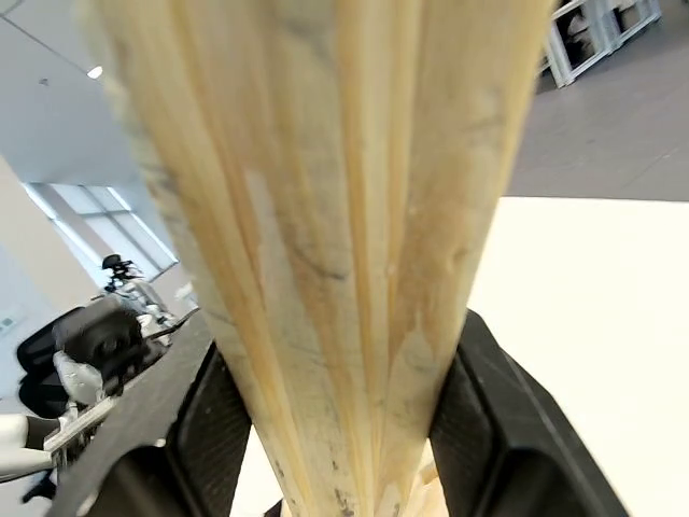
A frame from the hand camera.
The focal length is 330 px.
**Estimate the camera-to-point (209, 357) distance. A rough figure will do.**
Around 7 cm

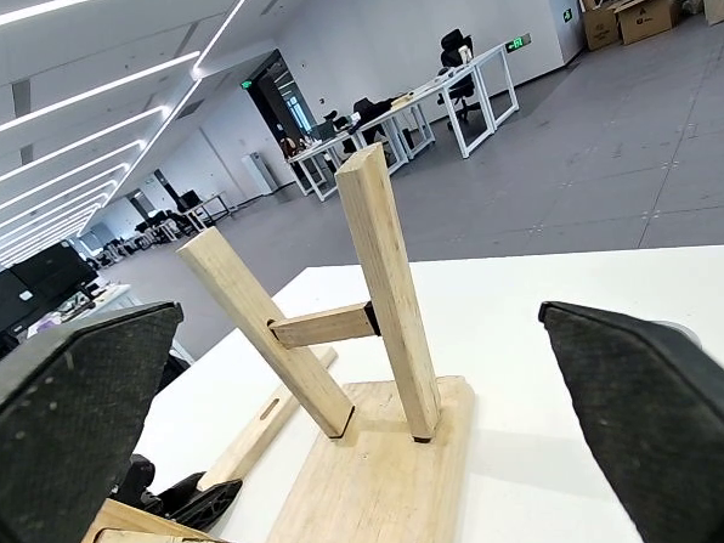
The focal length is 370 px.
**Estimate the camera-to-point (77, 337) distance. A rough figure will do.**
Around 7 cm

